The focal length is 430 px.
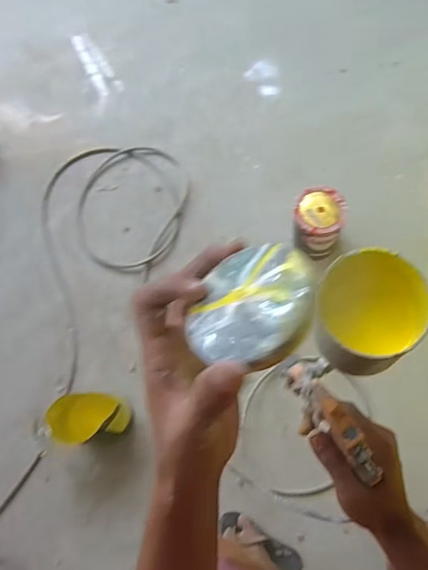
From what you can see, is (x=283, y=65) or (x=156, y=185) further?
(x=283, y=65)

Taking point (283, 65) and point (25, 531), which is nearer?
point (25, 531)

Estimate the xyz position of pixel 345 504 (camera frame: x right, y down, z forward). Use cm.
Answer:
(11.9, 19.8, 35.4)

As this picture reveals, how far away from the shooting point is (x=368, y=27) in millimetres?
1809

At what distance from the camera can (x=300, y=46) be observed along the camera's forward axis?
1.906 metres

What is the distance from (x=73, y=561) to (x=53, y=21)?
2133mm

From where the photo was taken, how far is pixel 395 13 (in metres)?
1.777

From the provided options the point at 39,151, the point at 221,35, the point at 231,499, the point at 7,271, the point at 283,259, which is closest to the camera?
the point at 283,259

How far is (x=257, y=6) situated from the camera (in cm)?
201.3

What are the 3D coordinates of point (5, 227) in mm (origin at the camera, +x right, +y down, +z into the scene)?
(-691, -180, 1640)

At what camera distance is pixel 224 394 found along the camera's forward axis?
21.4cm

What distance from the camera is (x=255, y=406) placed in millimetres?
1246

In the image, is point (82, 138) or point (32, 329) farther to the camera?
point (82, 138)

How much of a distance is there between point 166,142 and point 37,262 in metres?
0.635

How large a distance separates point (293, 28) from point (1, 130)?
1.269m

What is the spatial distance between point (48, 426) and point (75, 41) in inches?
63.03

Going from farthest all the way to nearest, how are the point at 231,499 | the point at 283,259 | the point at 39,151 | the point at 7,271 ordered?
the point at 39,151 > the point at 7,271 > the point at 231,499 > the point at 283,259

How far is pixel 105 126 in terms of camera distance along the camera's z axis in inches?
71.03

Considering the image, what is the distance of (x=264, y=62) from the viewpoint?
1905 mm

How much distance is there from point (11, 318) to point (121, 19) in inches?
52.50

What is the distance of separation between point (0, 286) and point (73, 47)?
108.4 cm

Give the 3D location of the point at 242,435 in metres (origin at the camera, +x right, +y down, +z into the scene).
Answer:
(0.094, 0.454, 1.242)

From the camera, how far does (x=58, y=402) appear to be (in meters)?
1.249
